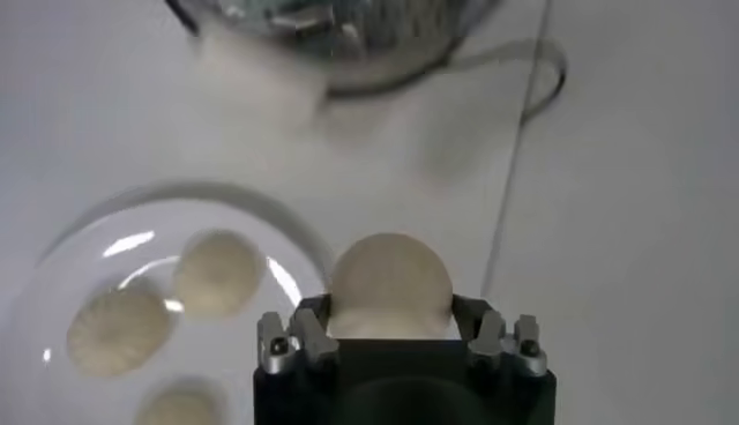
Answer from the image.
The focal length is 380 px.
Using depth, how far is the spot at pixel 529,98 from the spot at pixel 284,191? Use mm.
Roughly 386 mm.
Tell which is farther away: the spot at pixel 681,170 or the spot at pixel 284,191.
The spot at pixel 681,170.
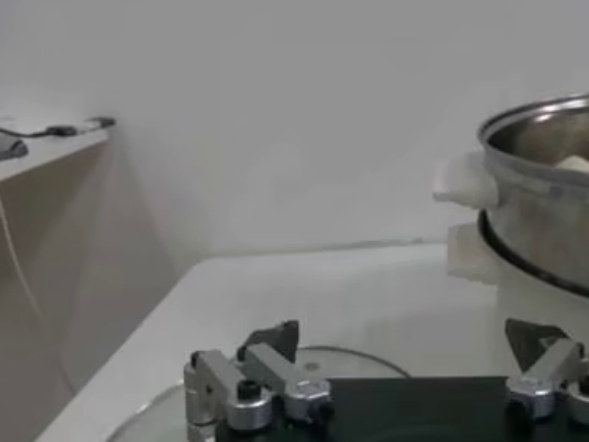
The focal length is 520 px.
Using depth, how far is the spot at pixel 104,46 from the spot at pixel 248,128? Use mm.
Roughly 220 mm.
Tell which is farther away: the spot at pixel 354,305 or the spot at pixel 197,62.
The spot at pixel 197,62.
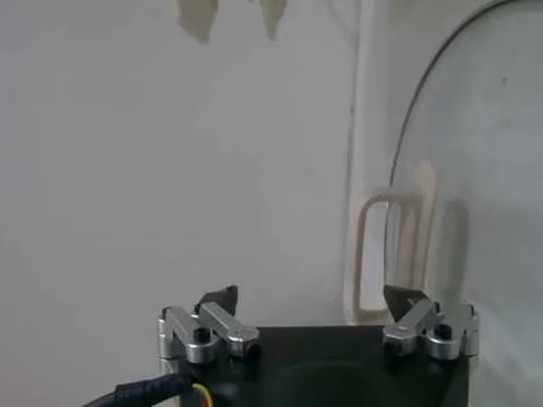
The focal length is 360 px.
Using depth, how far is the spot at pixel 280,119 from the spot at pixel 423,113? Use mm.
Roughly 335 mm.
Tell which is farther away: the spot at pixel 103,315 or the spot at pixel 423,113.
The spot at pixel 103,315.
